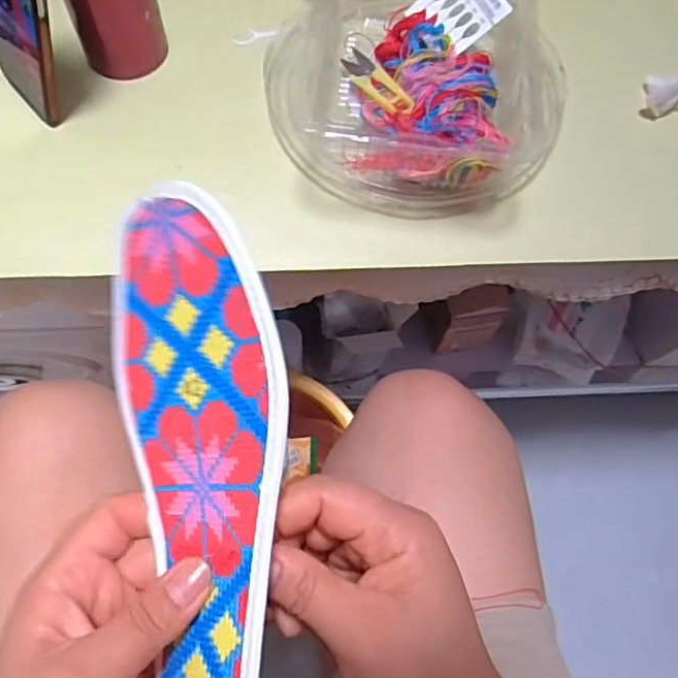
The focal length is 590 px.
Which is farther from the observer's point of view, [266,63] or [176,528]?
[266,63]

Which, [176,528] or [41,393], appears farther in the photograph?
[41,393]

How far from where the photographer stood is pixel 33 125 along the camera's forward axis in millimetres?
475

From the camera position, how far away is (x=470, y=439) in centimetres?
46.5

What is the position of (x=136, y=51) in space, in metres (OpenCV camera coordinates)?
(-0.163, -0.231, 0.482)

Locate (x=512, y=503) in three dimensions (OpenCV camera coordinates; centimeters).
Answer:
(13.6, 12.9, 46.1)

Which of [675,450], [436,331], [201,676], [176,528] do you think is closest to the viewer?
[201,676]

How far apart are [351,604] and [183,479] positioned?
8.3cm

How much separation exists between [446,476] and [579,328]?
0.414m

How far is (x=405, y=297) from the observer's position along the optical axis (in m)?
0.480

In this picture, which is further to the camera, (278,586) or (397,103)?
(397,103)

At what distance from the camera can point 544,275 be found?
1.552 ft

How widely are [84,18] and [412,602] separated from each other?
0.470m

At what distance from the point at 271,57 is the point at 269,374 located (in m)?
0.367

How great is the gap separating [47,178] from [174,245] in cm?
28.3

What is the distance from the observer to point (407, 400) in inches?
19.52

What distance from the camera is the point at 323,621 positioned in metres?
0.214

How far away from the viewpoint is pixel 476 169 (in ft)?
1.368

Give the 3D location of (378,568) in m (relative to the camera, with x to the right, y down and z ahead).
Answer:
(0.015, 0.088, 0.225)

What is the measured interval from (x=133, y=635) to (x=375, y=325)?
0.477m

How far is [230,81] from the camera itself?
0.496 m

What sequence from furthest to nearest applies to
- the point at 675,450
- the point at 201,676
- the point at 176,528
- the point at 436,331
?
1. the point at 675,450
2. the point at 436,331
3. the point at 176,528
4. the point at 201,676

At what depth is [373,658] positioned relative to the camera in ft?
0.685
